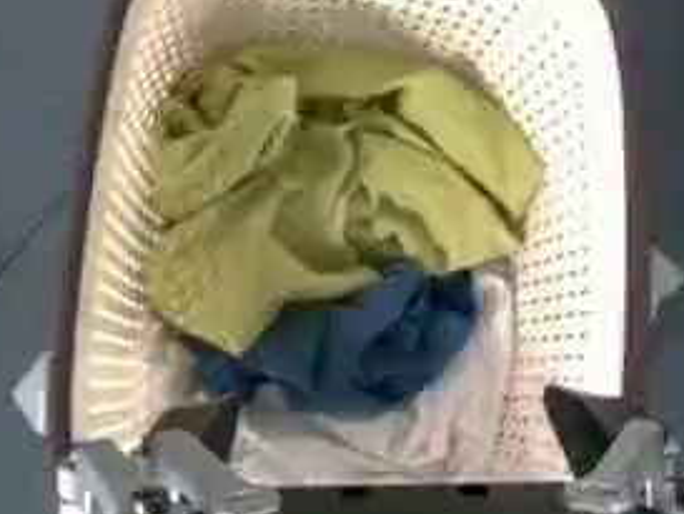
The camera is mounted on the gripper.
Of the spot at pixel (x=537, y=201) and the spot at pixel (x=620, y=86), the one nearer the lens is the spot at pixel (x=620, y=86).
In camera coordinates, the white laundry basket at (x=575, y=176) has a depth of 49.5 cm.
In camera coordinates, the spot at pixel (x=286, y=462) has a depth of 52.1 cm.
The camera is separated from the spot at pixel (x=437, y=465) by 52.7 cm.
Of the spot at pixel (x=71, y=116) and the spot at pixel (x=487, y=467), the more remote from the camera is the spot at pixel (x=71, y=116).
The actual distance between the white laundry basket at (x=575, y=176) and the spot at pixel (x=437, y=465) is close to 19.9 cm.
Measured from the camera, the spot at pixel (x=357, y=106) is 55.9 cm away.
